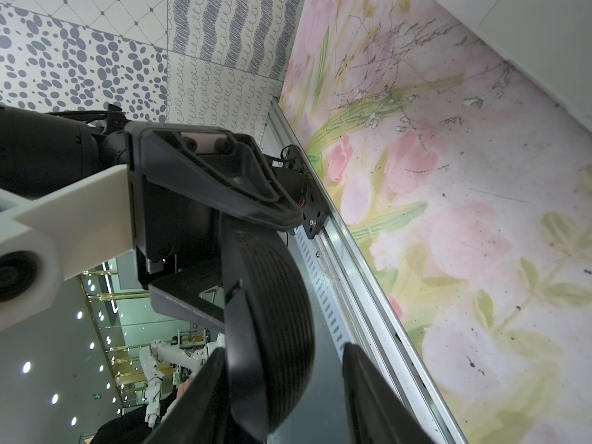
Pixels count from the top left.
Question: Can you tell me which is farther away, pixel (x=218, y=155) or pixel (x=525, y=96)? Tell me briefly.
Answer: Given pixel (x=218, y=155) and pixel (x=525, y=96), the farther one from the lens is pixel (x=525, y=96).

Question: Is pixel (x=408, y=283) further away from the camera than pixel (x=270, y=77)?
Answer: No.

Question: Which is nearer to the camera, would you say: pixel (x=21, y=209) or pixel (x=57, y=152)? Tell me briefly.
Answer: Comparing how far pixel (x=21, y=209) and pixel (x=57, y=152) are from the camera, the nearer is pixel (x=21, y=209).

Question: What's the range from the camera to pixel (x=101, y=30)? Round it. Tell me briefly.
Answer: In this image, the depth of pixel (x=101, y=30) is roughly 0.46 meters.

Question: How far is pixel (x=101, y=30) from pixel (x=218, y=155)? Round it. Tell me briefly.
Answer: The segment joining pixel (x=101, y=30) and pixel (x=218, y=155) has a length of 0.56 meters.

